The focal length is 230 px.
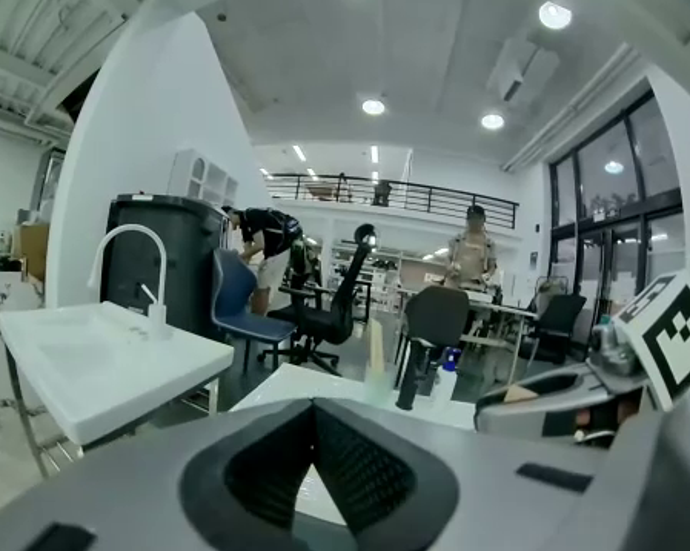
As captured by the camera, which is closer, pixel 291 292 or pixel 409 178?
pixel 291 292

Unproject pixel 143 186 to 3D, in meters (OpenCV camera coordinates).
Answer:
(-1.797, -0.854, 1.578)

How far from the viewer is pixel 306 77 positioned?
15.034 ft

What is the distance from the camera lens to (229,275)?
3.751 ft

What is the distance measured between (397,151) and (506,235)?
3624 millimetres

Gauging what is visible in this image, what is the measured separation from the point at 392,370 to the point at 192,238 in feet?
3.326

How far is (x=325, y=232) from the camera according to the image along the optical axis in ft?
19.416

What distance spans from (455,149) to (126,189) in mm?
6953

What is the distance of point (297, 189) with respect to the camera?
620.7 cm

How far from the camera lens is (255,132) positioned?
575.1 cm

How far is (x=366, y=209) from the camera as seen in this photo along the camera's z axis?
5852mm

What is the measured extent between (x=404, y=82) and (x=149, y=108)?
17.255ft

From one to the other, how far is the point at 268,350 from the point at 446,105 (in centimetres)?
643.0

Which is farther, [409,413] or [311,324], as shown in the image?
[311,324]

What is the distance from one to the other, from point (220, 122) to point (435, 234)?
5.169 m

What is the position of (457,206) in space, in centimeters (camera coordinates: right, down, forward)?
(293.5, -179.7, 578.0)

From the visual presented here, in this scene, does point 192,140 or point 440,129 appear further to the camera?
point 440,129

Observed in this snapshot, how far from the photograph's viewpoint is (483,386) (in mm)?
1899

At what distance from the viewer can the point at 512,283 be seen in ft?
18.254

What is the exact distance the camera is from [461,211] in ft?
18.875

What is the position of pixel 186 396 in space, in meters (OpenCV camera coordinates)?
(-0.358, 0.281, 0.416)

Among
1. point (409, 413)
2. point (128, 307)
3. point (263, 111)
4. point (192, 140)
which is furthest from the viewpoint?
point (263, 111)

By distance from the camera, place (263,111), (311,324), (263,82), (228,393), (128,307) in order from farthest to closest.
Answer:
(263,111) > (263,82) > (311,324) > (228,393) > (128,307)
